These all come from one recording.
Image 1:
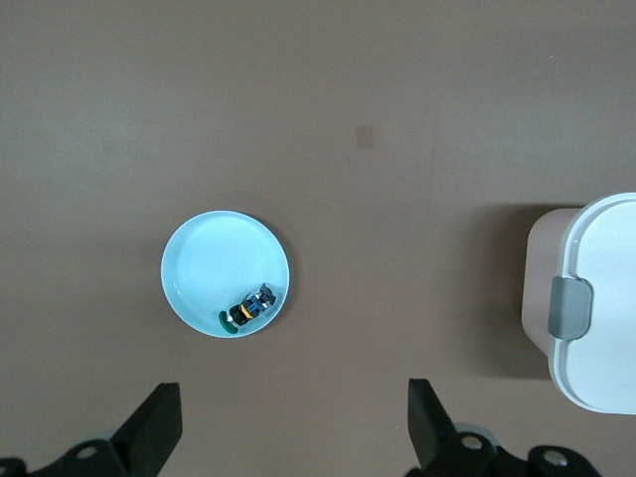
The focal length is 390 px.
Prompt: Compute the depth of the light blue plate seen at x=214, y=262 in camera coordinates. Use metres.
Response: Approximately 0.560m.

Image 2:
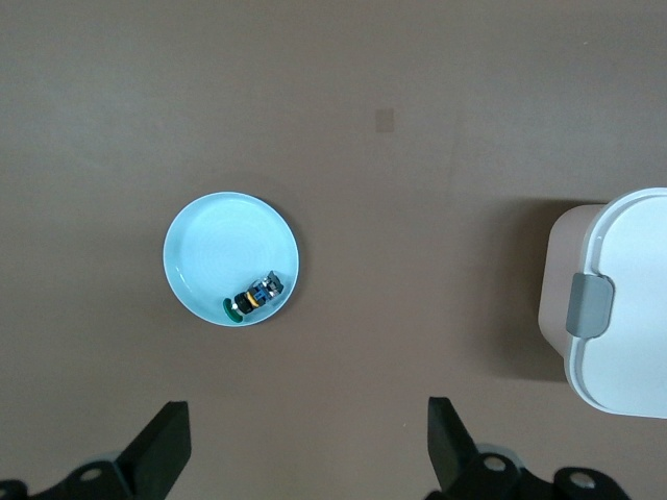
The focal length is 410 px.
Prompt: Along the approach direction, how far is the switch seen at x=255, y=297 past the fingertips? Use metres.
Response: Approximately 0.362m.

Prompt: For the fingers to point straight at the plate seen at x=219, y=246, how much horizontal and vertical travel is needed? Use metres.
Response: 0.152m left and 0.039m up.

